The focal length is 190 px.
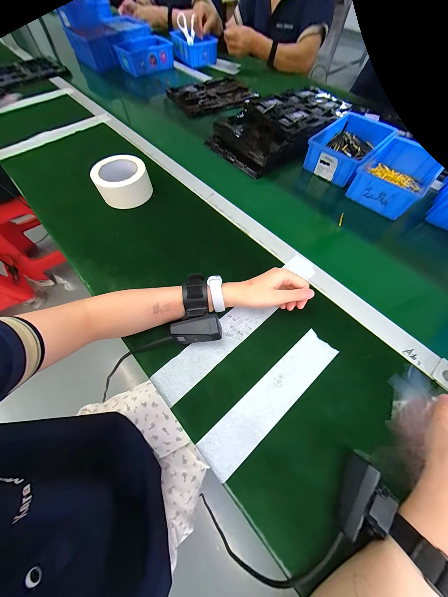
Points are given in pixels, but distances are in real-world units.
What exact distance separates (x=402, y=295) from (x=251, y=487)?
0.756 metres

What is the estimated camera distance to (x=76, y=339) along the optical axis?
24.2cm

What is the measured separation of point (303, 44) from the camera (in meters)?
0.828

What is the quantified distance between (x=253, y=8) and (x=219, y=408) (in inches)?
73.57

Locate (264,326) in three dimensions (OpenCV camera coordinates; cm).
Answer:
(6.7, 4.6, 31.5)

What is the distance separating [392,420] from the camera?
25.5cm

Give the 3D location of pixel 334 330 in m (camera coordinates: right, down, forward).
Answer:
(0.180, 0.051, 0.311)

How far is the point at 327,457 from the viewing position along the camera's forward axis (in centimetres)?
23.3

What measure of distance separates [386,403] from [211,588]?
3.508 ft

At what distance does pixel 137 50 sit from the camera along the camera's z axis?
0.728 meters

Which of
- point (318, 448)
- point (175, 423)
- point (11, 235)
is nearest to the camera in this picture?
point (318, 448)

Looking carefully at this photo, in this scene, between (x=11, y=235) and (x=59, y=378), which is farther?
(x=11, y=235)

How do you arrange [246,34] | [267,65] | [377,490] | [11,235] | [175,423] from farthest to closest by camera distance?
[11,235], [267,65], [246,34], [175,423], [377,490]

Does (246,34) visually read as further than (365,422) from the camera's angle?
Yes

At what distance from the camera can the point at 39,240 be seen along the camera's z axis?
1133 mm

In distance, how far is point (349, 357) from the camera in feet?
0.952

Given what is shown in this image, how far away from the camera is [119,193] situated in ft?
1.317

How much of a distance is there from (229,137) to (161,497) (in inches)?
34.19

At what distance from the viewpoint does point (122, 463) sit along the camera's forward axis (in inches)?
12.02

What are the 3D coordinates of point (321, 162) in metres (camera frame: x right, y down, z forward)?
(0.246, -0.342, 0.483)

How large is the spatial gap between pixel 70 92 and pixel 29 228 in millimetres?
769

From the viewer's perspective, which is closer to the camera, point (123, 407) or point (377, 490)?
point (377, 490)

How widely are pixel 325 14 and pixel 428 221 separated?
104.5cm
